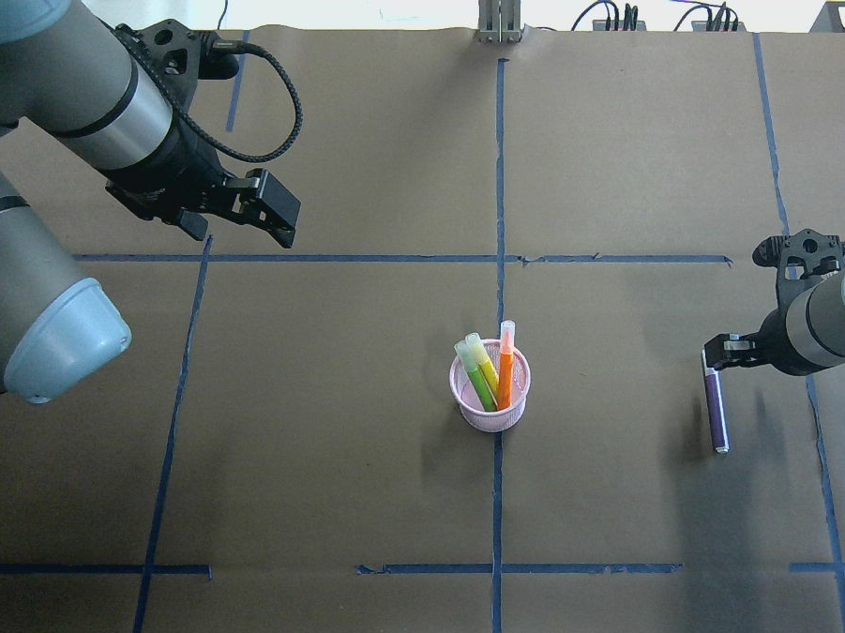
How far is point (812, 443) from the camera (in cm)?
81.5
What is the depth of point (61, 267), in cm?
39.9
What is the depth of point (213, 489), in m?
0.787
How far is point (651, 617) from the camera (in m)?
0.739
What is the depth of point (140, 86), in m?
0.430
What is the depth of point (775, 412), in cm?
82.6
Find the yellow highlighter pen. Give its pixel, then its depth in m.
(481, 354), 0.750 m
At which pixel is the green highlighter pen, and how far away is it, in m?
(463, 352), 0.735 m
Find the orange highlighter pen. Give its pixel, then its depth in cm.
(505, 348), 74.1 cm
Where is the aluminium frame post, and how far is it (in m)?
(499, 21), 0.992 m
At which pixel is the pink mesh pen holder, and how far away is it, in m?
(508, 420), 0.803 m
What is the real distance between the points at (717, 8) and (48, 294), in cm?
111.3
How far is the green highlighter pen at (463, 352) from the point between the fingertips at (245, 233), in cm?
25.5
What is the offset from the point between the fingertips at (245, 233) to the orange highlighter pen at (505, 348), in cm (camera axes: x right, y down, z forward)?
25.2, 11.3, 10.4
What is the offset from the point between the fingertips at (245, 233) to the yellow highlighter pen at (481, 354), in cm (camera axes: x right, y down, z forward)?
22.4, 11.9, 11.3
